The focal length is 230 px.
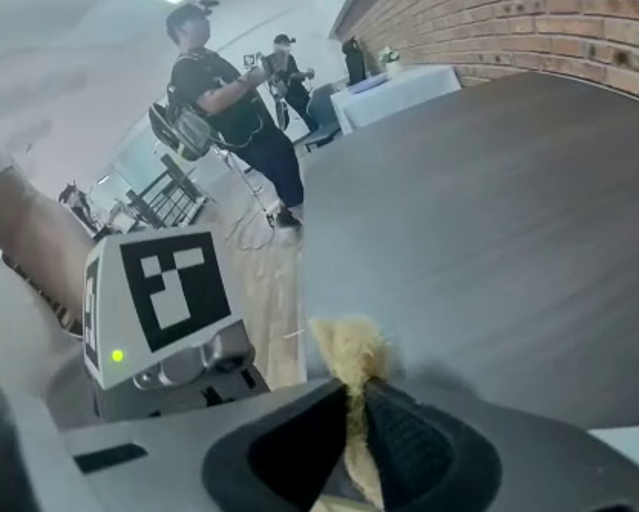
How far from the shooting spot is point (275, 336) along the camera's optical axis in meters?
1.308

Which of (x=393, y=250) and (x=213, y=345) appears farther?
(x=393, y=250)

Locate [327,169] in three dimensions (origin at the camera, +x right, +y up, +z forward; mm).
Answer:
(14, 196, 509)

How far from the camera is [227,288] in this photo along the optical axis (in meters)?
0.138

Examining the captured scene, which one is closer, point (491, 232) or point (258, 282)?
point (491, 232)

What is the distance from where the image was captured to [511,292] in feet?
0.490

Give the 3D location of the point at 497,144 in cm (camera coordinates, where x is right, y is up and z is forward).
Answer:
(27.2, 18.0, 28.1)

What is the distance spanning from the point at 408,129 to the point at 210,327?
0.538m

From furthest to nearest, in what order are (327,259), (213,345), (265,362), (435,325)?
(265,362)
(327,259)
(435,325)
(213,345)

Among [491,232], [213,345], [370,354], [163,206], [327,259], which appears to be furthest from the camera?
[163,206]

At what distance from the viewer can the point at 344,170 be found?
0.460 metres

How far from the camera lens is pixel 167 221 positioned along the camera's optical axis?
3.494m

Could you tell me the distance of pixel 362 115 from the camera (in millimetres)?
1022

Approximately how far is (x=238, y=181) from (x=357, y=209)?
451.6cm

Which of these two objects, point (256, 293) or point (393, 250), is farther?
point (256, 293)

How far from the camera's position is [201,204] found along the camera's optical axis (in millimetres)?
4083

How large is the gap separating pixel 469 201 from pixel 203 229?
27.1 centimetres

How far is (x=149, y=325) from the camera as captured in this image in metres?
0.099

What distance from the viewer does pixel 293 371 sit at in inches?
42.65

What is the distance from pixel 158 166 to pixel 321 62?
10.848 ft

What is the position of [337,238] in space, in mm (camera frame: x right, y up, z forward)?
(25, 24, 314)

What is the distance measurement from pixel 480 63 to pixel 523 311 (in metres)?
1.116

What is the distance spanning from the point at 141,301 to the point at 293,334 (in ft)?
4.004
